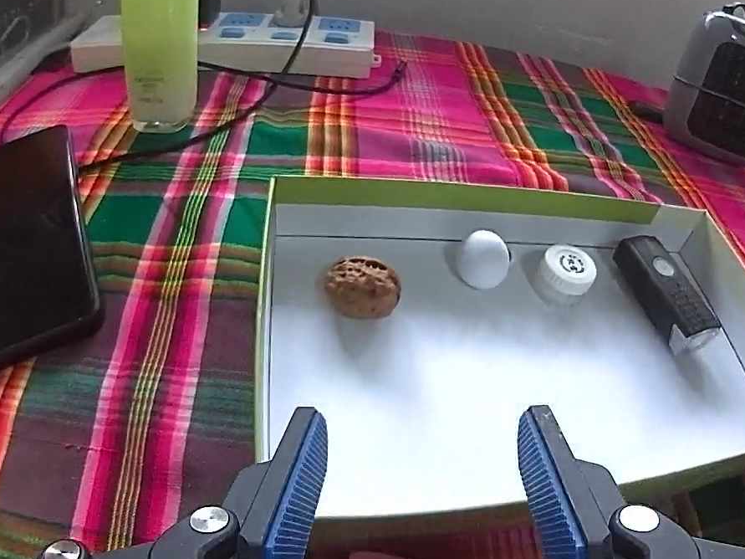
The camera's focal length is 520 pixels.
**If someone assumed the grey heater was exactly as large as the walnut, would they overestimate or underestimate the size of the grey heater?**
Underestimate

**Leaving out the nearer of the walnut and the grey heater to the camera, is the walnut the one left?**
No

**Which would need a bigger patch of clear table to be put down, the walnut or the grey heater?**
The grey heater

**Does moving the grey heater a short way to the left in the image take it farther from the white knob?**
No

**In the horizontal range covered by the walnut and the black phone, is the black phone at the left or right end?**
Left

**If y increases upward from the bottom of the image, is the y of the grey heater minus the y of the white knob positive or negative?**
Positive

